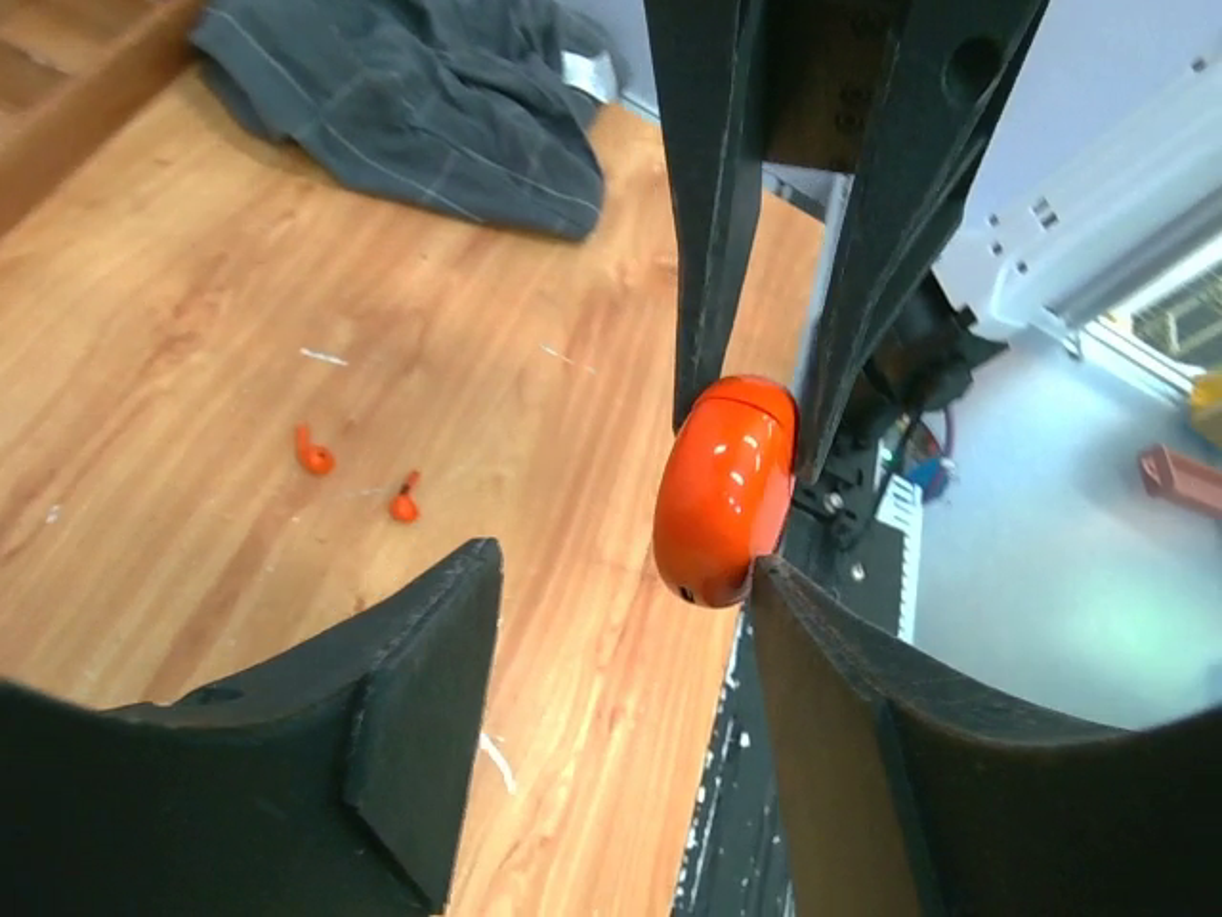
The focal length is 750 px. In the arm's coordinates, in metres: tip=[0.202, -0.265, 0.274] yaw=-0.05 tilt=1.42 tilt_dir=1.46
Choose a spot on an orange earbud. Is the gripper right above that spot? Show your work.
Orange earbud: at (728, 478)
Going straight down, the gripper lands at: (436, 760)
Error right in the picture ≈ 0.012 m
Error up in the picture ≈ 0.008 m
Picture right, in the arm's axes = (cos(yaw), sin(yaw)) = (cos(-0.05), sin(-0.05)) = (0.999, -0.050)
Picture up, in the arm's axes = (-sin(yaw), cos(yaw)) = (0.050, 0.999)
Move = error right * picture right + error up * picture up = 0.012 * (0.999, -0.050) + 0.008 * (0.050, 0.999) = (0.012, 0.007) m
New position = tip + move = (0.202, -0.265) + (0.012, 0.007) = (0.214, -0.258) m
Length of the move = sqrt(0.012^2 + 0.007^2) = 0.014 m
Lined up (within 0.02 m)? 0.014 < 0.02, so yes
